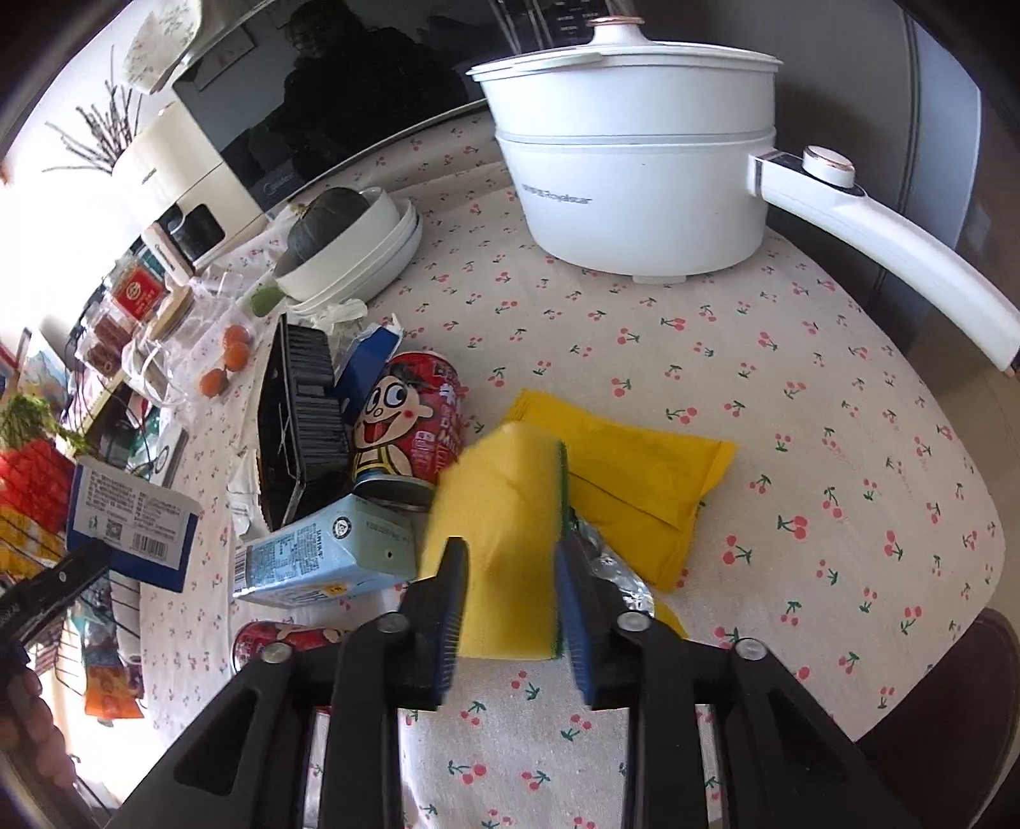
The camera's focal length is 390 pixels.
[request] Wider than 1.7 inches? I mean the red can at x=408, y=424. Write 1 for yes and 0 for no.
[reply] 1
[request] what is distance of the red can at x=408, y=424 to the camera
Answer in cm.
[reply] 19.1 centimeters, roughly.
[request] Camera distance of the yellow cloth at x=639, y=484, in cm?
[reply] Estimated at 17.5 centimeters.
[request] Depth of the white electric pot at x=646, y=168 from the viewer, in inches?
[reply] Roughly 7.0 inches.
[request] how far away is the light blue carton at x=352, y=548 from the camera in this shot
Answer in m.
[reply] The camera is 0.159 meters from the light blue carton at x=352, y=548.
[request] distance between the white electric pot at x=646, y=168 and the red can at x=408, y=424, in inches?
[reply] ~7.9 inches
